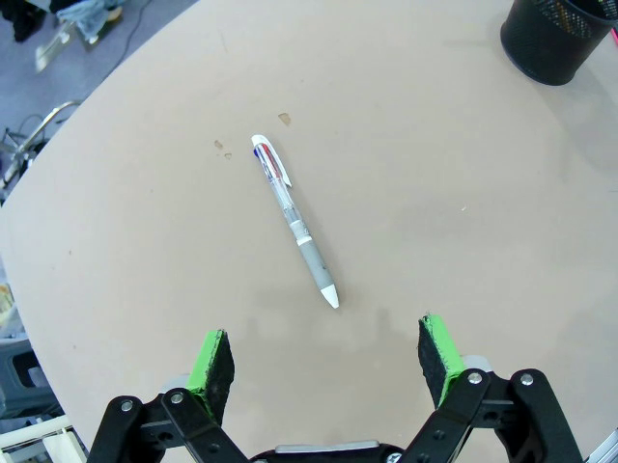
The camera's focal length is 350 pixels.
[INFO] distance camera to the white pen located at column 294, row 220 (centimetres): 24.8
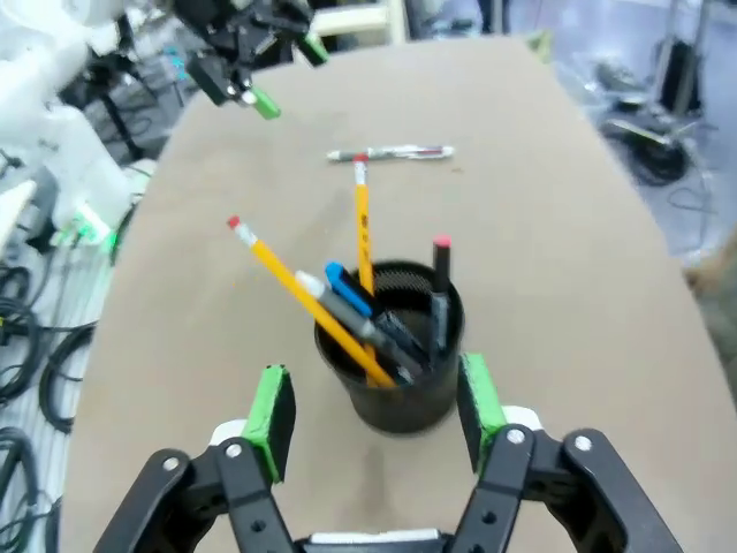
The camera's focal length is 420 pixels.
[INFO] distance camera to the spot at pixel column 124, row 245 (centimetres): 45.4
